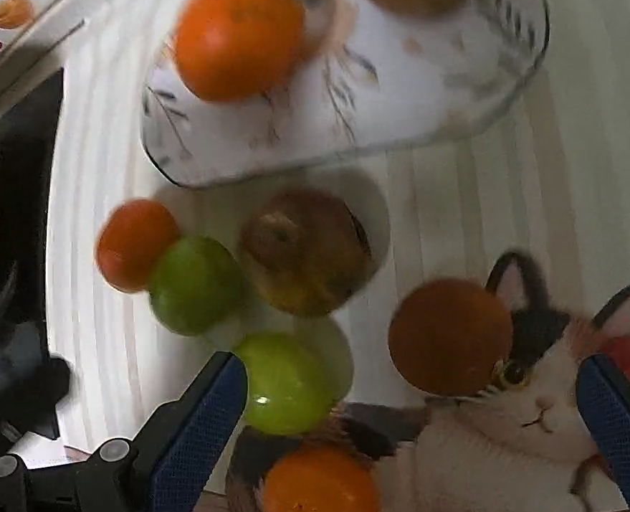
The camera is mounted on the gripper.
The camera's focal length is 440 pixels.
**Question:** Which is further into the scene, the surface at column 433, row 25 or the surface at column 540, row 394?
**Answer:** The surface at column 433, row 25

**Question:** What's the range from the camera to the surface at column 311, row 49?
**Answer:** 10.5 in

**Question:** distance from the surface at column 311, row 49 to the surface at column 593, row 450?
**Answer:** 11.4 in

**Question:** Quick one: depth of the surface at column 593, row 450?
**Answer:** 7.1 in

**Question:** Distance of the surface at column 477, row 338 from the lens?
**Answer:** 6.8 in

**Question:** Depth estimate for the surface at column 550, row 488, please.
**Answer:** 7.4 in

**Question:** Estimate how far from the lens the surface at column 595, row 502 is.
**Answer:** 6.9 in

